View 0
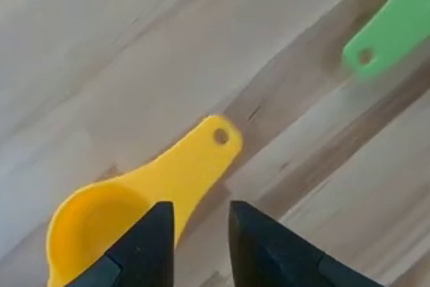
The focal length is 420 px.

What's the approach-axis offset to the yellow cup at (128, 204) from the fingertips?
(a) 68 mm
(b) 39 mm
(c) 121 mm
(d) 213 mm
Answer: (c)
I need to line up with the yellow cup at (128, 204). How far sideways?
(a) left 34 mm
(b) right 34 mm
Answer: (a)
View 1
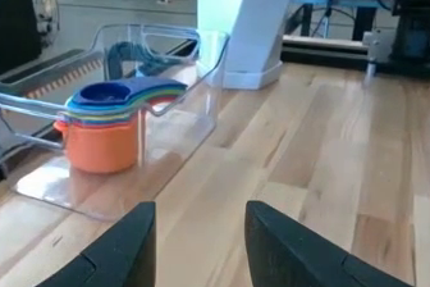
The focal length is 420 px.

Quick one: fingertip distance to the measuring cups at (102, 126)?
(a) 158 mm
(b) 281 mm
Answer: (b)
